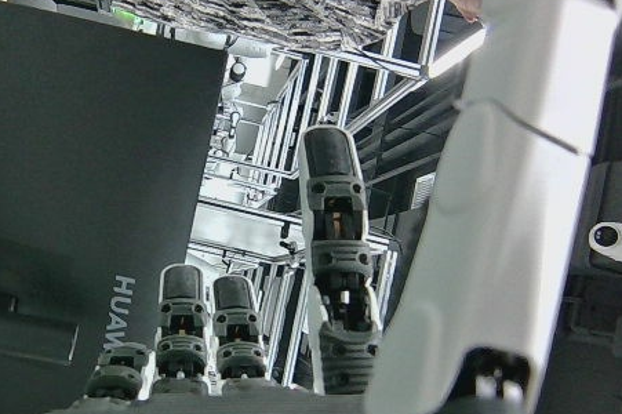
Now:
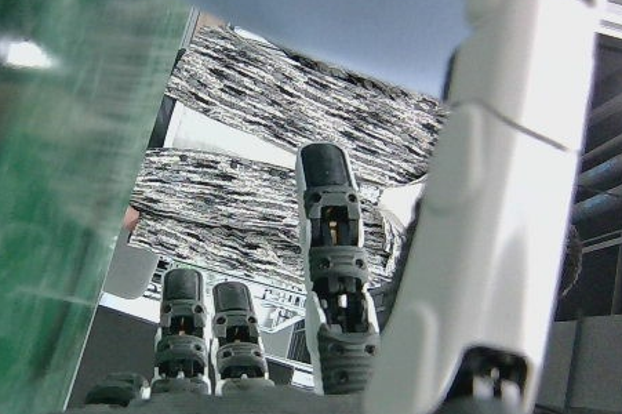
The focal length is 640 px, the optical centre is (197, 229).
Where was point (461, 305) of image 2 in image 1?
moved
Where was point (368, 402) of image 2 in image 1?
on the gripper
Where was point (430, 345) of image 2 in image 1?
moved
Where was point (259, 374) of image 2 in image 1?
on the gripper
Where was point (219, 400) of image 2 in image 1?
on the gripper
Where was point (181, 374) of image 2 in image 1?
on the gripper
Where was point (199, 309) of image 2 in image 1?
on the gripper
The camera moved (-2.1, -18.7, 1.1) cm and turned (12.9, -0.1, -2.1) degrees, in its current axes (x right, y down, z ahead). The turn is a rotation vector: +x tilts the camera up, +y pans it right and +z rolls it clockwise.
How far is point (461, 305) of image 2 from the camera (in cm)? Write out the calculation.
Same point in image 1: it moved, so can't triangulate
Depth by eye ~ 7.5 cm
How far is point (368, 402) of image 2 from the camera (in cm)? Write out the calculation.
Same point in image 1: it moves with the camera, so can't triangulate
Depth by eye ~ 8.2 cm
